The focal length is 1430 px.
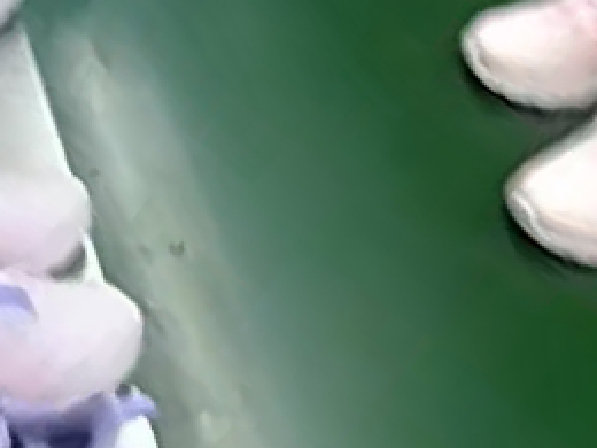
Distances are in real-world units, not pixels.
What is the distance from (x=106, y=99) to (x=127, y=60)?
0.178 feet

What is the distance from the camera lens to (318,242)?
1.059 meters

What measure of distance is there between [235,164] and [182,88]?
0.087 meters

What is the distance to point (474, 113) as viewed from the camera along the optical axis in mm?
1160

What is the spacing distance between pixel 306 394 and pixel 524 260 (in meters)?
0.207

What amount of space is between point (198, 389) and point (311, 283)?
138mm

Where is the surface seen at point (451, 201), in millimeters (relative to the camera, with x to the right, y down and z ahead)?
(115, -17, 1100)

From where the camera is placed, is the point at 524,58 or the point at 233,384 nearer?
the point at 233,384

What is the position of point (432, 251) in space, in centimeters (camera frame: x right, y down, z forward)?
(9.8, 2.0, 106.8)

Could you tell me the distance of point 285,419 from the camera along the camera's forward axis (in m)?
0.942

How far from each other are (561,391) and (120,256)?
1.034ft

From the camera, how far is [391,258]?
1.059 metres

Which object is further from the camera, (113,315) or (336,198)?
(336,198)

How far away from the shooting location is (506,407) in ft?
3.209

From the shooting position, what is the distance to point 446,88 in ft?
3.858

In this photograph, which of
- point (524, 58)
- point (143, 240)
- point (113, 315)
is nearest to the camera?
point (113, 315)

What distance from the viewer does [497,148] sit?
3.734 ft

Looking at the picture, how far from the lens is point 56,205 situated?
961mm

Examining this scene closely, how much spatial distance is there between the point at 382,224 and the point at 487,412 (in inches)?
6.89

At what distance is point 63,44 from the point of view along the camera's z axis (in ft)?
3.784

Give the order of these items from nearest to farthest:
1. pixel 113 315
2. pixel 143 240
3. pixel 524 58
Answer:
pixel 113 315, pixel 143 240, pixel 524 58

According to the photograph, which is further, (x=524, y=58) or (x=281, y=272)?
(x=524, y=58)

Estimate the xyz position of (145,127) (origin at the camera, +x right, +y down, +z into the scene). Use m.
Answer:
(-0.119, -0.075, 1.109)
